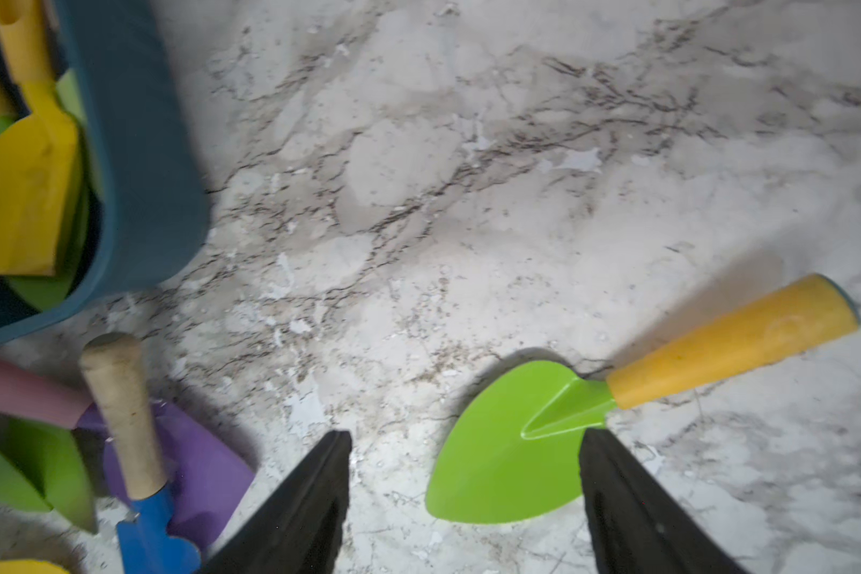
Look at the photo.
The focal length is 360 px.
Does a push to the right in the image carry the yellow shovel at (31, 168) away from or toward the yellow handle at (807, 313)?
a: toward
b: away from
=> a
To place a cup beside the yellow handle on the side away from the yellow shovel, should it go left or right of the yellow handle in the image?
a: left
b: right
=> b
If the robot must leave behind whichever item appears nearer the top of the photo, which of the yellow shovel or the yellow handle does it take?
a: the yellow handle
b: the yellow shovel
=> a
If a banner gradually covered the image from the bottom up, which of the yellow handle or the yellow shovel would be hidden first?
a: the yellow handle
b: the yellow shovel
=> a
